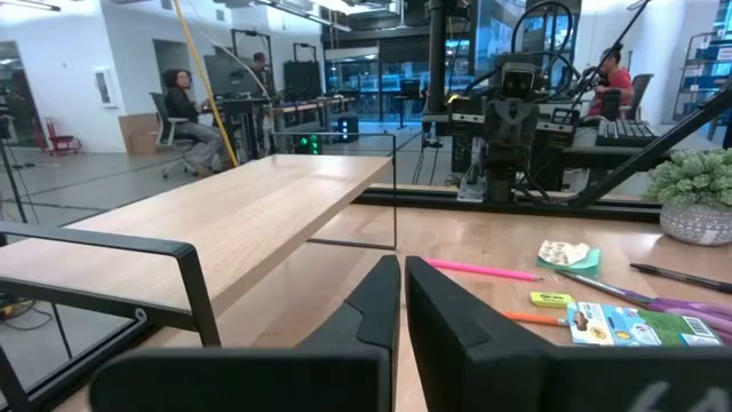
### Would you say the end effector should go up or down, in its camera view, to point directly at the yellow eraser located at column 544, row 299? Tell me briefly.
Down, in its own frame.

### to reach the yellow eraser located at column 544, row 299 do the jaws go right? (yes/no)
Yes.

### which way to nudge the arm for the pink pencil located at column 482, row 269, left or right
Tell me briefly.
Right, I think.

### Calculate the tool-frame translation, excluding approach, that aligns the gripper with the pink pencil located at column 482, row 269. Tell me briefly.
Move 14.2 cm right and 19.3 cm down.

